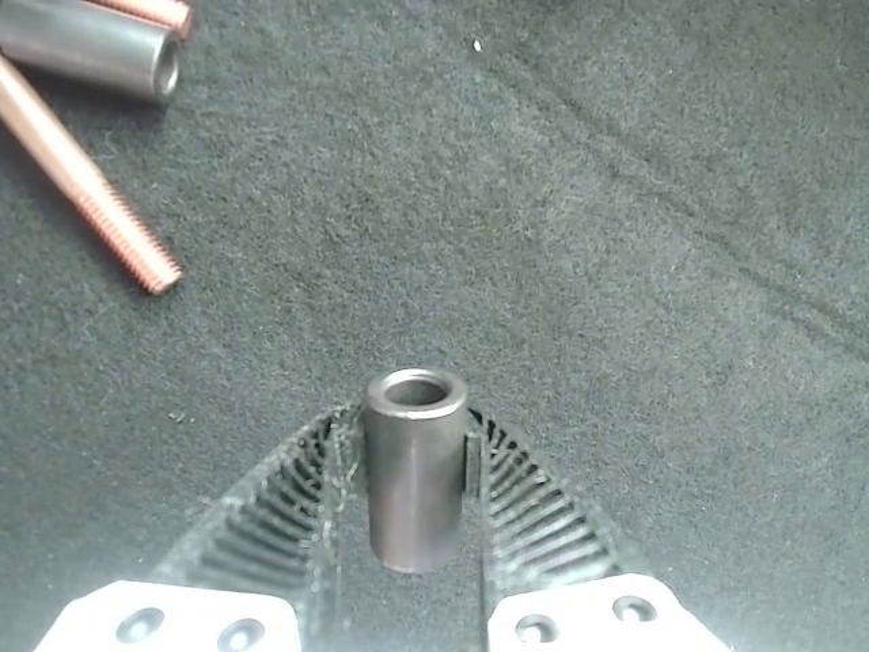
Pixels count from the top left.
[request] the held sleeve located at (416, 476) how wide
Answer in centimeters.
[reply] about 2.0 cm
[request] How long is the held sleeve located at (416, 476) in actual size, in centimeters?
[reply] about 4.2 cm
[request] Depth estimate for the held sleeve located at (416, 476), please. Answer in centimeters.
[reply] about 11.8 cm
